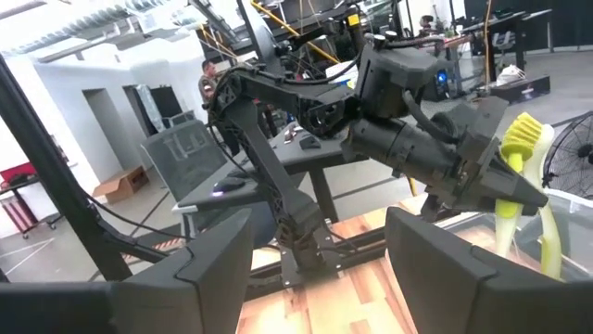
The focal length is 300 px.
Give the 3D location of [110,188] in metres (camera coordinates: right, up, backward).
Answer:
(-3.052, -0.333, -4.955)

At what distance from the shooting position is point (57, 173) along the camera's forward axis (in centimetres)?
50.7

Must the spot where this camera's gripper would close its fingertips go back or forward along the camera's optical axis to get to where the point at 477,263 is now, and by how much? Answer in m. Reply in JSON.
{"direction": "back", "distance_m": 0.043}

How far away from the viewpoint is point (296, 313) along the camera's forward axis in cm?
54.5

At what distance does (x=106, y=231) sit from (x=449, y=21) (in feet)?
18.853

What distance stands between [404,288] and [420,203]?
71.0cm

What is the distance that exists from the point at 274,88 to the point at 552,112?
361.6 cm

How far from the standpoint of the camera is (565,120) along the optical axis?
106.39 inches

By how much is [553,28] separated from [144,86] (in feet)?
20.390

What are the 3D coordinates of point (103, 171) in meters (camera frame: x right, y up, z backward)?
(-3.242, -0.040, -5.056)

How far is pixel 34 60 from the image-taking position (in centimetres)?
448.5

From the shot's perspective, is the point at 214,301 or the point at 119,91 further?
the point at 119,91

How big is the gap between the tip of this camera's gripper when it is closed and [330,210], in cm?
118.0

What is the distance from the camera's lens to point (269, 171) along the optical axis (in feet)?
1.842

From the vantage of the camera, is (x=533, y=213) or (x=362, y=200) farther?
(x=362, y=200)

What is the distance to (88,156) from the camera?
15.877 feet

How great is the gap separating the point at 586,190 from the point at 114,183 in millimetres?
5763

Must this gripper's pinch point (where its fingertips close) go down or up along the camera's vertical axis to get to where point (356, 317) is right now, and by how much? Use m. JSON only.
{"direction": "down", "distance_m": 0.228}

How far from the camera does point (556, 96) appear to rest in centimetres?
324.0

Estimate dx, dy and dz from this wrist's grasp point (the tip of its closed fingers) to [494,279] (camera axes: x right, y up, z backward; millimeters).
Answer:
(30, -4, 50)

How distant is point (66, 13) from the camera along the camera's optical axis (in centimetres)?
404.9

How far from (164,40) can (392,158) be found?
5810 mm

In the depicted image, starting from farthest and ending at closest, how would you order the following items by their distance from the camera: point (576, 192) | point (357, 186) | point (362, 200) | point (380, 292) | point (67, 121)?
1. point (67, 121)
2. point (357, 186)
3. point (362, 200)
4. point (576, 192)
5. point (380, 292)

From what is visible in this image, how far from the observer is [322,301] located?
21.68 inches

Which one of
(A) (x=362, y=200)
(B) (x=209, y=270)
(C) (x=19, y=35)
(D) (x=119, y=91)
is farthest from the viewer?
(D) (x=119, y=91)

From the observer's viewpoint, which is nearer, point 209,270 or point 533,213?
point 209,270

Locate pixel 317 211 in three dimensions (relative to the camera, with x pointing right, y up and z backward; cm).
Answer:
(4.5, -8.2, -58.7)
